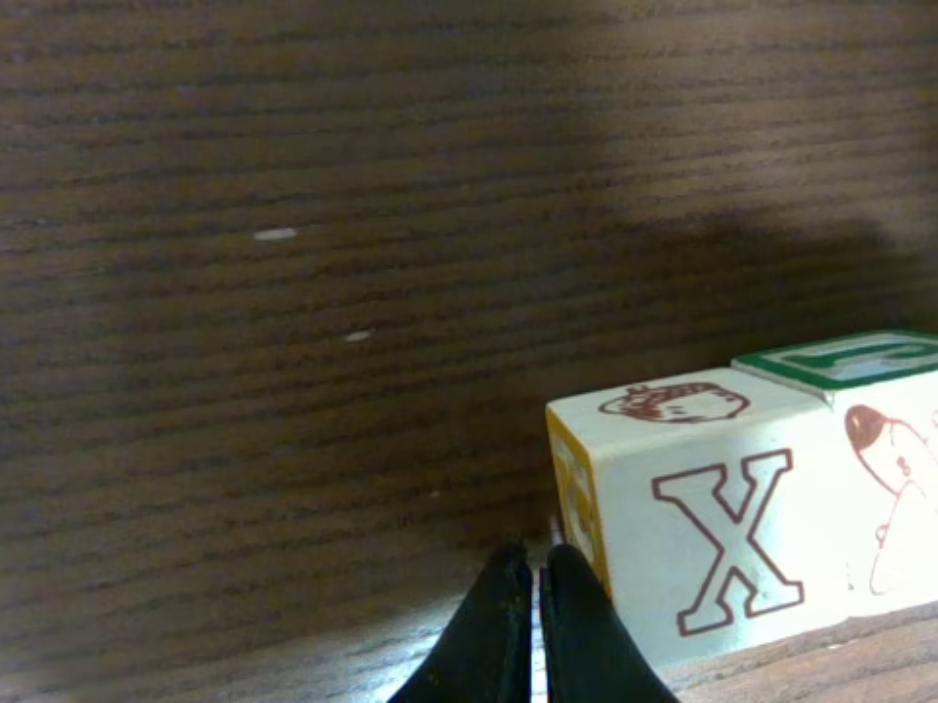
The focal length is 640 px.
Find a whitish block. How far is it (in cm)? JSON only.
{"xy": [698, 475], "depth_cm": 7.9}
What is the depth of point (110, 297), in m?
0.084
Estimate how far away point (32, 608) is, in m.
0.085
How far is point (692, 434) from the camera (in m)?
0.079
